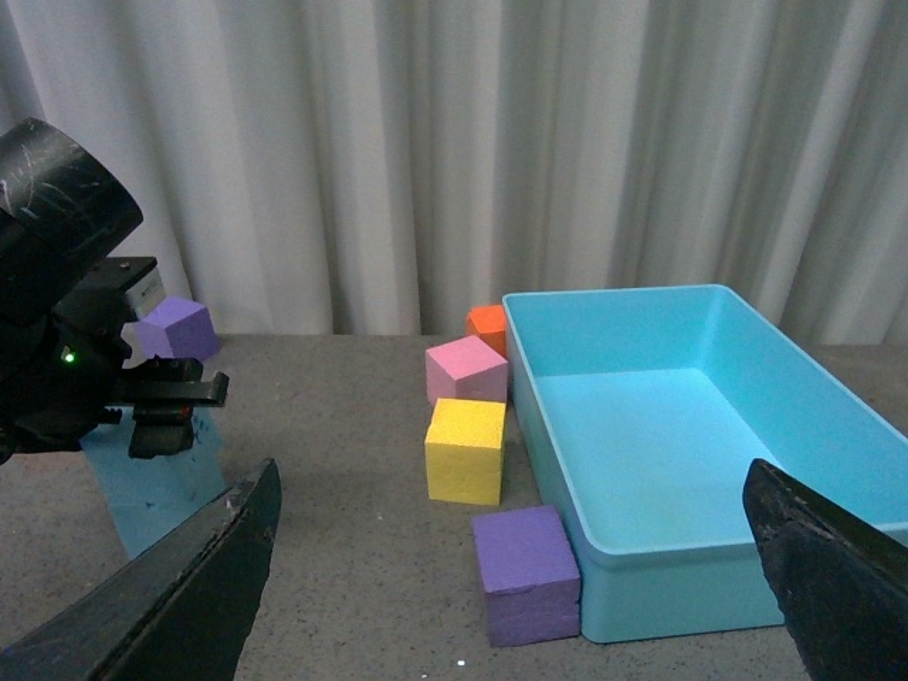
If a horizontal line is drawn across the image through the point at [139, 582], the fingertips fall above it.
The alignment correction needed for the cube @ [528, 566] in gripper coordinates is 3.6 cm right and 21.7 cm down.
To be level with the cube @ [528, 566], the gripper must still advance 15.4 cm.
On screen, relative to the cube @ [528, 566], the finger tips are higher.
